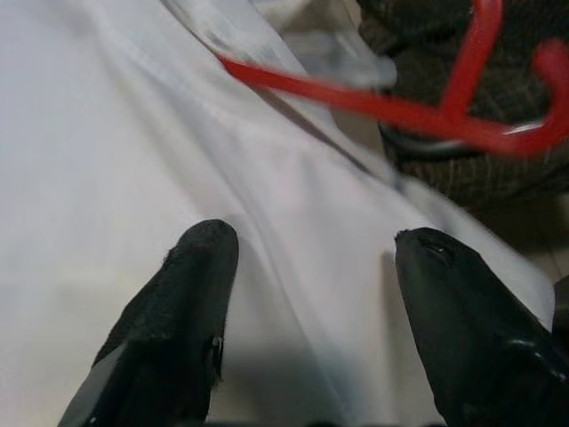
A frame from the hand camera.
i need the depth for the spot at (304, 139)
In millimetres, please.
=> Its depth is about 136 mm.
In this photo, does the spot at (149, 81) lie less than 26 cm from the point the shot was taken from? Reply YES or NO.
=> YES
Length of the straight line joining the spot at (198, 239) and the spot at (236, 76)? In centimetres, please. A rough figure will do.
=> About 8 cm.
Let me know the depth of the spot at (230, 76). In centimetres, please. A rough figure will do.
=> I'd say 14 cm.
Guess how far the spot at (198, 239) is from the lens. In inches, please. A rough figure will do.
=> Roughly 3 in from the viewpoint.
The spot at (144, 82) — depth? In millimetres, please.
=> Looks like 133 mm.
